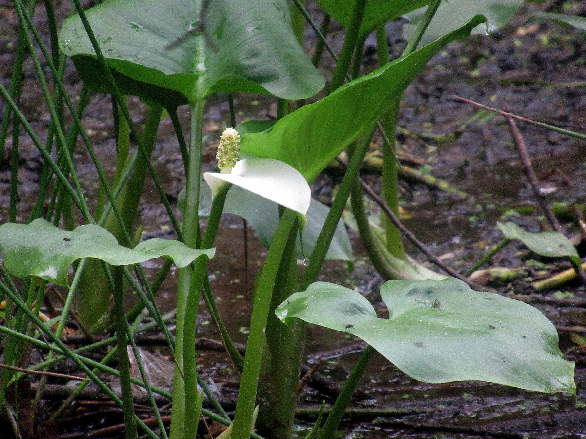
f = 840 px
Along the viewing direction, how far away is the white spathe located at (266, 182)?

14.9 in

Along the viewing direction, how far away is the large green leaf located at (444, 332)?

14.1 in

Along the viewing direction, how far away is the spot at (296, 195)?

14.8 in

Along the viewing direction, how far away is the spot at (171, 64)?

19.2 in

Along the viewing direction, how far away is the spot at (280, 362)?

20.2 in

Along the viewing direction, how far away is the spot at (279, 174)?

15.3 in

